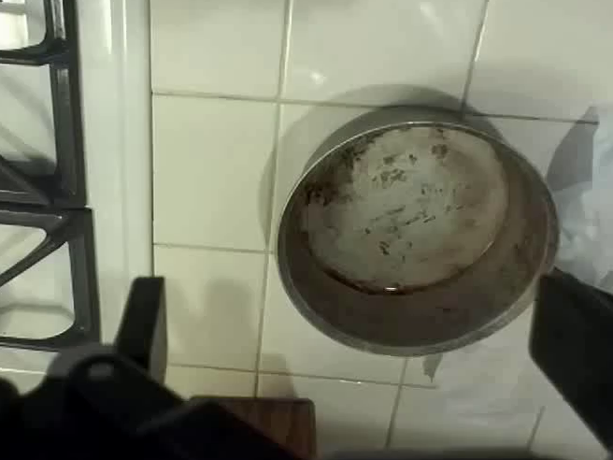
### The tiled counter at (220, 165) vs point (541, 304), which is nearer the lens? Use a full sentence.
Weighing the tiled counter at (220, 165) against point (541, 304) for camera distance, the nearer is point (541, 304).

### i need the depth for point (224, 141)
(Unit: centimeters) Use a full sentence.
The camera's distance to point (224, 141) comes out to 43.7 cm.

### What's the distance to point (266, 343) from the camera position in centimeters? Use a full sentence.
From the viewpoint of this photo, point (266, 343) is 52.2 cm away.

### I'd like the distance from the camera to point (524, 199). (Unit: centimeters) Use a full sentence.
Point (524, 199) appears at a camera distance of 43.7 cm.

### which one closer to camera, point (475, 234) or point (251, 395)? Use a full sentence.
Looking at point (475, 234) and point (251, 395), what sits nearer the lens is point (475, 234).

